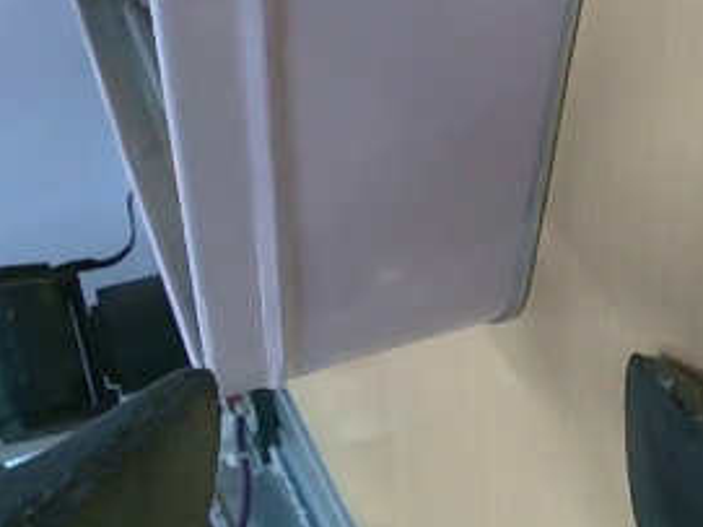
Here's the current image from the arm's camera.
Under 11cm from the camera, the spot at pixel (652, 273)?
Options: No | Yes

No

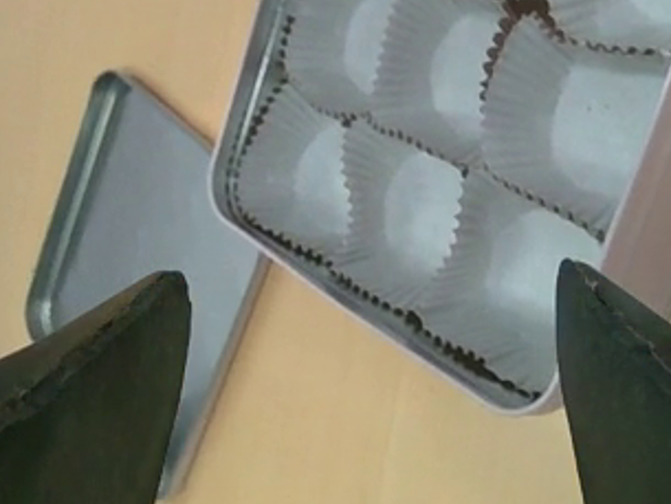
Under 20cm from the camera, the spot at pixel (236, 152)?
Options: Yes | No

No

